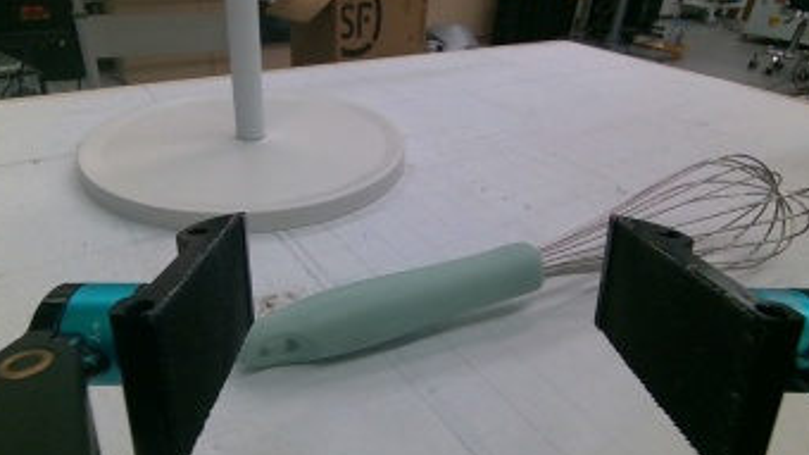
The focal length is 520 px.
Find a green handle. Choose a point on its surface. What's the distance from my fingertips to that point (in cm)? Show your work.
Where the fingertips would meet: pixel (420, 255), depth: about 11.4 cm
Green handle: pixel (362, 313), depth: about 19.6 cm
Ahead = object depth - fingertip depth = 19.6 - 11.4 = 8.2 cm
Right of the fingertips: about -1.5 cm
Down from the fingertips: about 2.7 cm
Straight-line distance = sqrt(ahead^2 + right^2 + down^2) = sqrt(8.2^2 + (-1.5)^2 + 2.7^2) = 8.8 cm
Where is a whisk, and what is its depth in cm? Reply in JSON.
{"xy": [722, 201], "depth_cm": 33.6}
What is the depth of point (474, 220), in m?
0.296
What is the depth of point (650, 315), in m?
0.090
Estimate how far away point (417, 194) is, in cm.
32.1
